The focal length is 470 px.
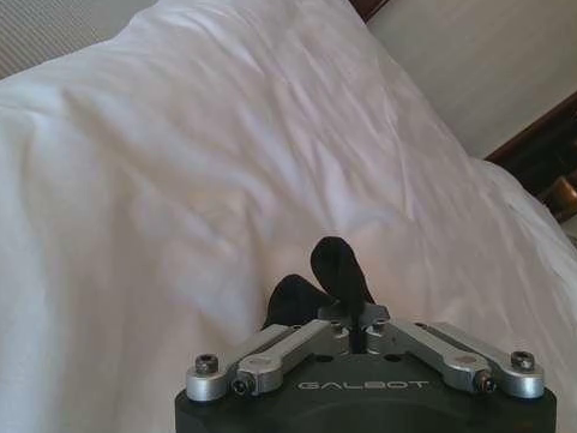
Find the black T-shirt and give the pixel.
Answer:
(337,264)

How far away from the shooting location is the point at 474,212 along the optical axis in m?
0.853

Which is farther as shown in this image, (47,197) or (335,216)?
(335,216)

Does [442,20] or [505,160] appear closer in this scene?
[442,20]

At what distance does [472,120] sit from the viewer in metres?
3.585

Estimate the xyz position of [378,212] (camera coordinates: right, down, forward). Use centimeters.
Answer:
(8.1, -0.3, 41.9)

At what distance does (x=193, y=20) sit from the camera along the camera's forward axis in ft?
1.433

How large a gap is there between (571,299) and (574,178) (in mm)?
1628

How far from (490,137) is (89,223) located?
389.0 cm

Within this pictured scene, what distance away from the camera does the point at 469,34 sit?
3255 mm

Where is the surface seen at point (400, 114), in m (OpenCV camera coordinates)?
(0.202, -0.184, 0.836)

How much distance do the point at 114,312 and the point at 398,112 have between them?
74.7 centimetres

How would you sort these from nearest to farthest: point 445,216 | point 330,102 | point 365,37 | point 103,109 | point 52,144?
point 52,144 < point 103,109 < point 330,102 < point 445,216 < point 365,37

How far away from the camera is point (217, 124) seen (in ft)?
1.024

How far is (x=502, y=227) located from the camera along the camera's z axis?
975mm

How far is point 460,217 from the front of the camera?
72.2 centimetres

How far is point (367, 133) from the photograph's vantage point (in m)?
0.589

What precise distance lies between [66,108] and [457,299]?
360 mm
